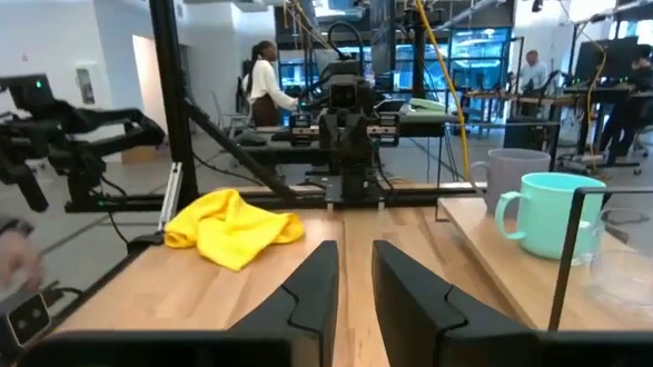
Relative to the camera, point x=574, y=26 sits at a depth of 4.56 m.
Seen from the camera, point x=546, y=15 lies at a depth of 4.76 m.
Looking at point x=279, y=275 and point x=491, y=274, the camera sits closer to point x=491, y=274.
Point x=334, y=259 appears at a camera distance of 0.09 m.
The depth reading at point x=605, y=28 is 4.59 m.
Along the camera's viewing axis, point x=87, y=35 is 4.33 m out.
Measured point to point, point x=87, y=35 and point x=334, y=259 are 5.43 m apart.
